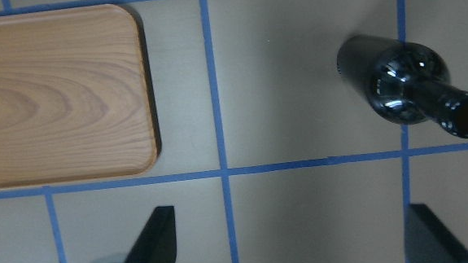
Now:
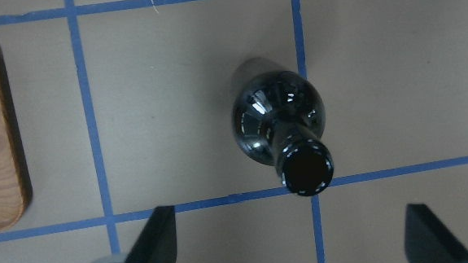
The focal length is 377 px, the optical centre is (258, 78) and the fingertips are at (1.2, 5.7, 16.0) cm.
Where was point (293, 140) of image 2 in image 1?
[452, 96]
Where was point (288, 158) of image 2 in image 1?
[454, 110]
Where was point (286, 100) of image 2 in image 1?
[419, 68]
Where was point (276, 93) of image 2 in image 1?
[409, 62]
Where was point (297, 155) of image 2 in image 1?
[461, 107]
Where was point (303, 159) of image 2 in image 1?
[466, 110]
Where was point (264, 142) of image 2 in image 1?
[406, 101]
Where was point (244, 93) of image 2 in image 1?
[377, 63]
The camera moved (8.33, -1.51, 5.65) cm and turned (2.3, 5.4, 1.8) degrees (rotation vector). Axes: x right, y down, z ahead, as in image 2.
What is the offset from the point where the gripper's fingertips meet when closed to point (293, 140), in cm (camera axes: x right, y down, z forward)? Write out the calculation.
In image 1: (452, 96)
Lens distortion: small
With the camera's turn undone = (452, 96) rotated by (-2.3, -5.4, -1.8) degrees = (410, 105)
Parallax in x = 410 - 293 = 117 px
Pixels from centre = 410 - 258 = 152 px
Depth = (focal length × move right - pixels from centre × move ahead) / parallax = (377 × 8.33 - 152 × 5.65) / 117 = (3140.41 - 858.8) / 117 = 2281.61 / 117 = 19.5 cm
Right of the camera = (x - centre x) × depth / focal length = (293 - 258) × 19.5 / 377 = 1.8 cm
Down from the camera = (y - centre y) × depth / focal length = (140 - 78) × 19.5 / 377 = 3.2 cm
Offset = (right, down, depth) - fingertips = (1.8, 3.2, 19.5) - (1.2, 5.7, 16.0) = (0.6, -2.5, 3.5) cm
Between the fingers? no
